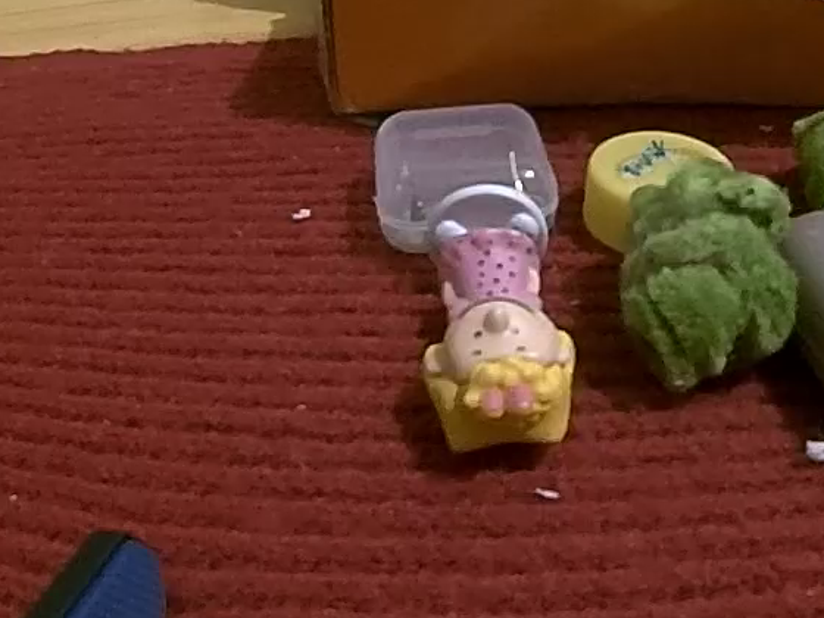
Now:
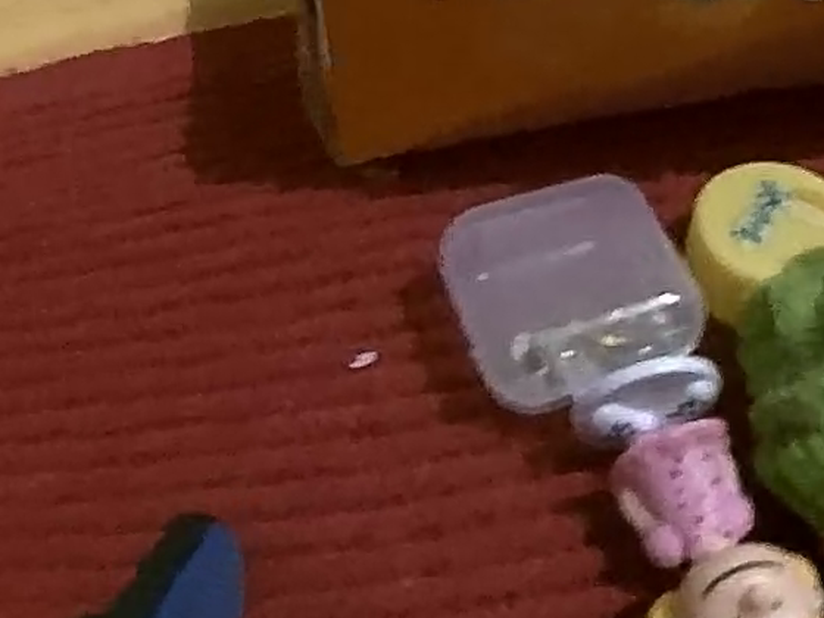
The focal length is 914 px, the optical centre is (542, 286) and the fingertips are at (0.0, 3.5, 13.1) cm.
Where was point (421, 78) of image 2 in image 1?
[396, 41]
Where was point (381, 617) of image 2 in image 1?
[244, 353]
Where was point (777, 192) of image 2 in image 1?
[664, 147]
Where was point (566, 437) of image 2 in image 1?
[429, 269]
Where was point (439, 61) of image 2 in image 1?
[409, 26]
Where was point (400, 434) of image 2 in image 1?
[311, 257]
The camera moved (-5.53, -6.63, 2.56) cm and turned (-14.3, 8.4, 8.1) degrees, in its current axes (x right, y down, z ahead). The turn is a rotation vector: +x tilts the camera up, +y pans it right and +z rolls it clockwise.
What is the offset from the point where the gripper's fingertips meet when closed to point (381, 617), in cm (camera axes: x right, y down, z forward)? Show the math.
In image 1: (244, 353)
Lens distortion: large, but it has little effect on this depth
With the camera's turn undone = (244, 353) rotated by (14.3, -8.4, -8.1) degrees = (81, 175)
Shift in y = 175 - 617 = -442 px
Pixels from centre = 175 - 286 = -111 px
Depth = (focal length * move down - pixels from centre * move ahead) / shift = (914 * (-6.63) - (-111) * 2.56) / (-442) = (-6059.82 - (-284.16)) / (-442) = -5775.66 / (-442) = 13.1 cm
Right of the camera ~ -2.4 cm
Down from the camera ~ 5.0 cm
From the fingertips = (right, down, depth) - fingertips = (-2.4, 5.0, 13.1) - (0.0, 3.5, 13.1) = (-2.4, 1.5, 0.0) cm
Between the fingers? maybe
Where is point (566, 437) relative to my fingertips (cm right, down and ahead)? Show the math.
In image 1: (429, 269)
Lens distortion: small
With the camera's turn undone = (429, 269) rotated by (14.3, -8.4, -8.1) degrees = (264, 59)
Shift in y = 59 - 437 = -378 px
Pixels from centre = 59 - 286 = -227 px
Depth = (focal length * move down - pixels from centre * move ahead) / shift = (914 * (-6.63) - (-227) * 2.56) / (-378) = (-6059.82 - (-581.12)) / (-378) = -5478.7 / (-378) = 14.5 cm
Right of the camera = (x - centre x) * depth / focal length = (566 - 542) * 14.5 / 914 = 0.4 cm
Down from the camera = (y - centre y) * depth / focal length = (437 - 286) * 14.5 / 914 = 2.4 cm
From the fingertips = (right, down, depth) - fingertips = (0.4, 2.4, 14.5) - (0.0, 3.5, 13.1) = (0.4, -1.1, 1.4) cm
Between the fingers? no
